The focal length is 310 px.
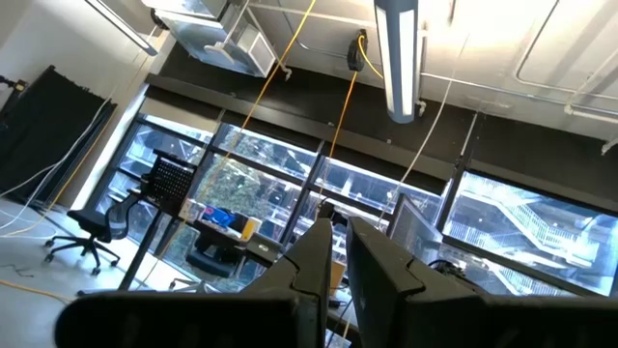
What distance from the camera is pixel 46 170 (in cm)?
347.5

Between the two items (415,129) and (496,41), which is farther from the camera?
(415,129)

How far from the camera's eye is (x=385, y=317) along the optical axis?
0.218 ft

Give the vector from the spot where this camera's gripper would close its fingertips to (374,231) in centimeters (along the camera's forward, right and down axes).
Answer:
(-2.0, 0.8, -0.4)

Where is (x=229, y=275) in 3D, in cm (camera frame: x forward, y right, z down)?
(331.7, -87.9, 105.0)

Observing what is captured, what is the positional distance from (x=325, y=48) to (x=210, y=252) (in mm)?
2537

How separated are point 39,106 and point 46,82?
0.27 metres

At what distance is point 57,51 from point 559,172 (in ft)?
17.07

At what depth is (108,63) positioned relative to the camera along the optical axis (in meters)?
3.77

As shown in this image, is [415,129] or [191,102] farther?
[191,102]

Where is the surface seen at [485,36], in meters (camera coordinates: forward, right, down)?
(2.279, 1.276, -1.037)

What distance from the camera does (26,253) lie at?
2.63 meters

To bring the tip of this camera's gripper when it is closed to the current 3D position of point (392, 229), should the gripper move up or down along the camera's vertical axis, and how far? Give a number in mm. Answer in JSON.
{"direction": "down", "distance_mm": 164}

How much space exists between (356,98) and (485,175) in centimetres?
153.0

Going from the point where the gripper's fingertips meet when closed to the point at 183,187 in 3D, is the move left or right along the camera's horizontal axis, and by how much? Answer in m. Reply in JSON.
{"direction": "left", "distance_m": 1.003}

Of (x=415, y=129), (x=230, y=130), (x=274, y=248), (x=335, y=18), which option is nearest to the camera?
(x=274, y=248)

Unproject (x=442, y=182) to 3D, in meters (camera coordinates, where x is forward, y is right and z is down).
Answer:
(3.180, 1.334, 0.051)

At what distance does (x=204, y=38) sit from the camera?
10.847ft

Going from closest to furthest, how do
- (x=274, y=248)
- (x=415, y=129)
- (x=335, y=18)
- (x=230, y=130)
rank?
(x=274, y=248)
(x=335, y=18)
(x=415, y=129)
(x=230, y=130)

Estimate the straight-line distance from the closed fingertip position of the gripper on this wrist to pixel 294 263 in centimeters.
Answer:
4.2

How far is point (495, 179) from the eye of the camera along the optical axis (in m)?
2.99

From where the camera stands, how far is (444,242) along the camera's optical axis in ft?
10.26

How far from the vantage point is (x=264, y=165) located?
12.201 ft

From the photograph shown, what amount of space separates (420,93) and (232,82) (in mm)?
2239

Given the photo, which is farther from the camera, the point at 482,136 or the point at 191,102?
the point at 191,102

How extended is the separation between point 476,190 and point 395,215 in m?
2.44

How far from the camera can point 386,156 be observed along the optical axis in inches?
127.44
